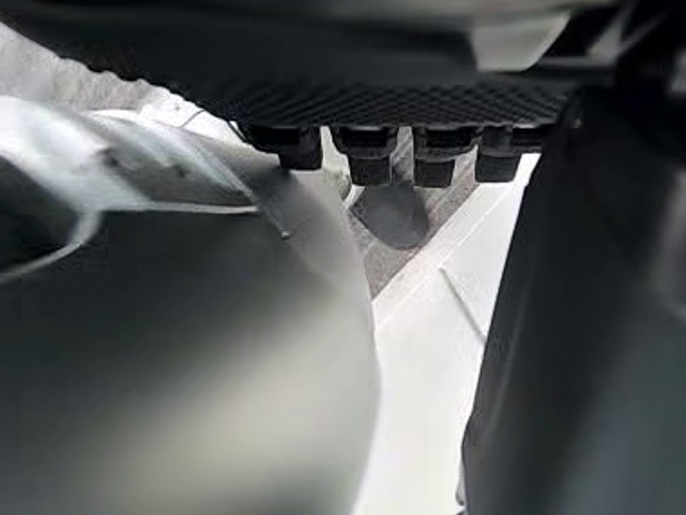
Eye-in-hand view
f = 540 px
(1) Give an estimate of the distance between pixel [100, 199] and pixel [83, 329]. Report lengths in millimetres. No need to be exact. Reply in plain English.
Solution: 27 mm or so.
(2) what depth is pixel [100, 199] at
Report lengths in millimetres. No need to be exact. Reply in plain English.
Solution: The camera is 98 mm from pixel [100, 199].
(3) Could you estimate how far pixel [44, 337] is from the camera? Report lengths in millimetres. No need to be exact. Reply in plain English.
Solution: Maybe 76 mm.
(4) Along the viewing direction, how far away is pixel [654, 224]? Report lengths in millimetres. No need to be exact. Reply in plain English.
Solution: 45 mm from the camera.
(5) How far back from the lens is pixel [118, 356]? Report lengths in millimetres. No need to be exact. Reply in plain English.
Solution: The depth is 83 mm.
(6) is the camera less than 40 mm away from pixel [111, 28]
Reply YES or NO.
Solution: NO
